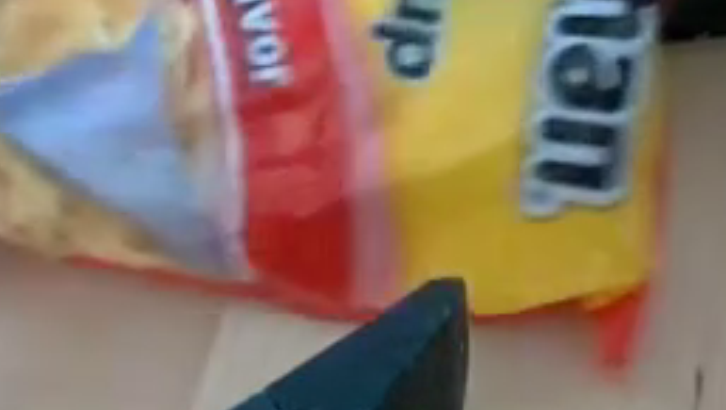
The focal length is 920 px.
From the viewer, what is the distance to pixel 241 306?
0.515 feet

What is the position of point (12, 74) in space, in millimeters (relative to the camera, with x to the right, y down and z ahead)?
(-47, -18, 138)

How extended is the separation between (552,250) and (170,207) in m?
0.05

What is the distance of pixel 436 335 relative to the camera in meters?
0.09

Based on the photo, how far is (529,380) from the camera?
14.1cm

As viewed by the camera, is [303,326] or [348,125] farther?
[303,326]

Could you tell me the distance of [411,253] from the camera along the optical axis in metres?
0.13

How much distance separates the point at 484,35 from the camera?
12.3 cm

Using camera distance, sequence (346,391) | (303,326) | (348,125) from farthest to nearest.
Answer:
1. (303,326)
2. (348,125)
3. (346,391)

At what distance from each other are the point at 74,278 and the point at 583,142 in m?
0.09

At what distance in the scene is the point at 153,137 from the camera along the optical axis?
0.14 meters

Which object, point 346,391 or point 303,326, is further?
point 303,326

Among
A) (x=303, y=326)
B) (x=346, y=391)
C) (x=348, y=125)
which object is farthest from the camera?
(x=303, y=326)

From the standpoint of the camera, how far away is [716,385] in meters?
0.13

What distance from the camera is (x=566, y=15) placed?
0.12m

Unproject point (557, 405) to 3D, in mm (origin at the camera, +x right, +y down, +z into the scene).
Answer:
(30, 31, 140)

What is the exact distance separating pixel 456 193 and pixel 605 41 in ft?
0.10

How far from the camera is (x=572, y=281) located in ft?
0.42

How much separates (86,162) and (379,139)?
4.1 centimetres

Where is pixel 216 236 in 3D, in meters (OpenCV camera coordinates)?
(-0.020, 0.004, 0.137)

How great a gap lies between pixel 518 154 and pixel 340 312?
39 millimetres

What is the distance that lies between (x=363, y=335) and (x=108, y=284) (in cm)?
8.3

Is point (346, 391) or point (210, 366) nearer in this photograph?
point (346, 391)
